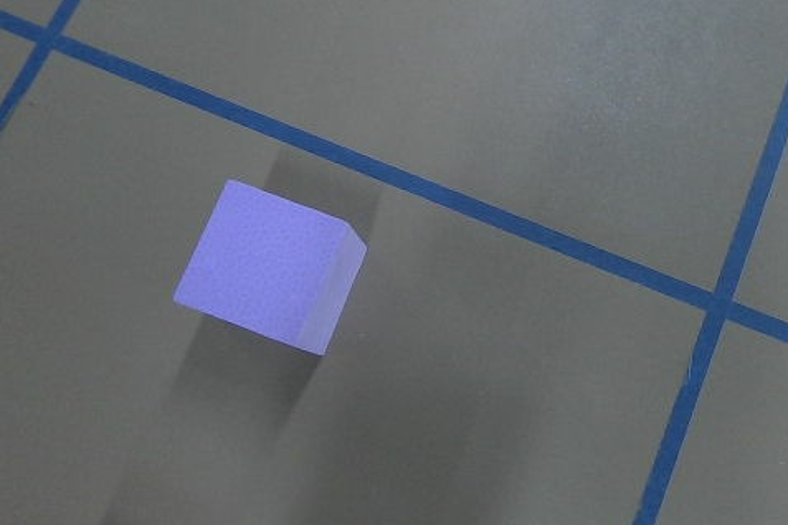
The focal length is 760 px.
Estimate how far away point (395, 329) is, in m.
0.401
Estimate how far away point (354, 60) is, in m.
0.437
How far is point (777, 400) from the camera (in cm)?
39.1
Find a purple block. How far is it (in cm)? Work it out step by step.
Location: (271, 269)
Edge pixels: (200, 239), (347, 294)
Span in pixels = sqrt((347 - 200)^2 + (294 - 239)^2) = 157 px
Actual span ≈ 7.7 cm
Depth = focal length * actual span / span in pixels = 760 * 7.7 / 157 = 37.3 cm
